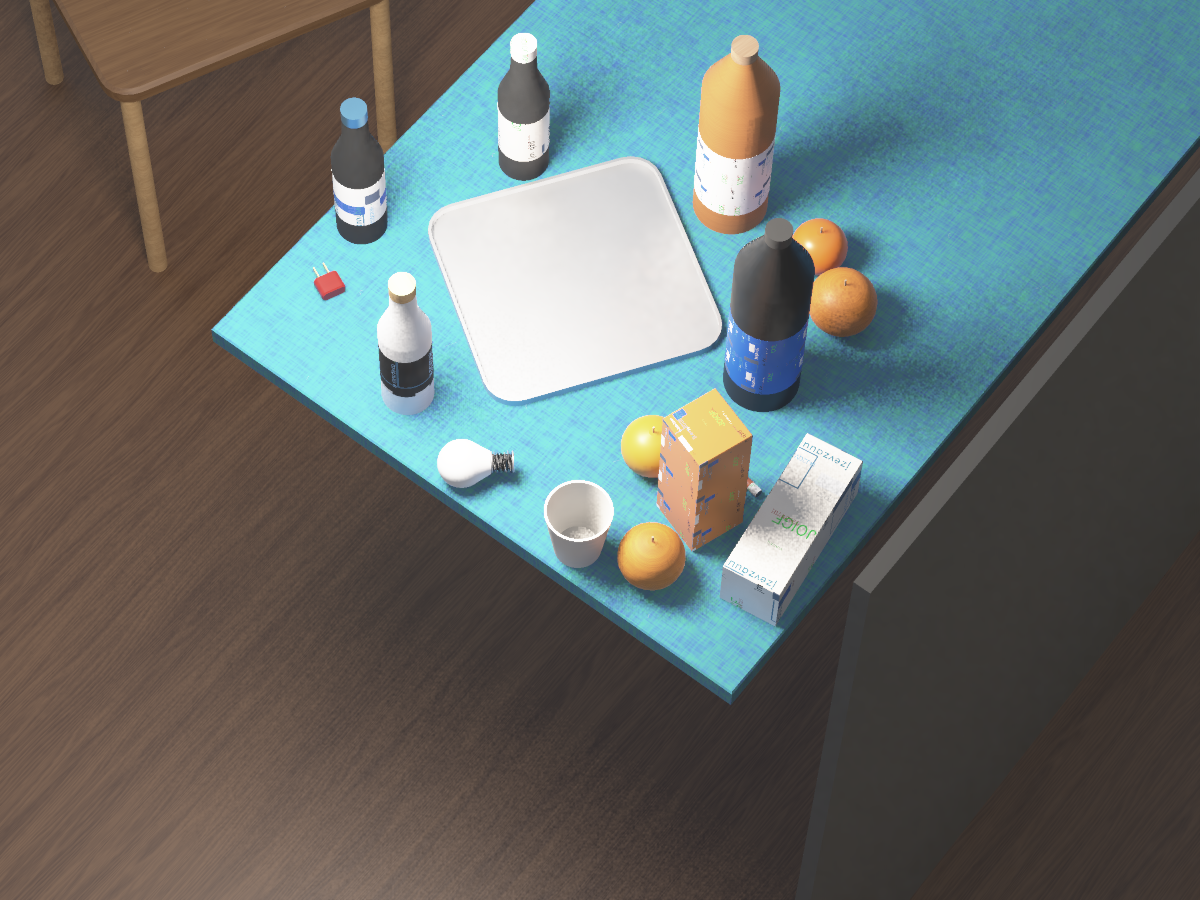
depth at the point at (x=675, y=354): 13 ft
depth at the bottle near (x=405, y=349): 12 ft
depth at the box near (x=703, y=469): 12 ft
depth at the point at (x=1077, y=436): 12 ft
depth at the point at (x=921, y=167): 13 ft
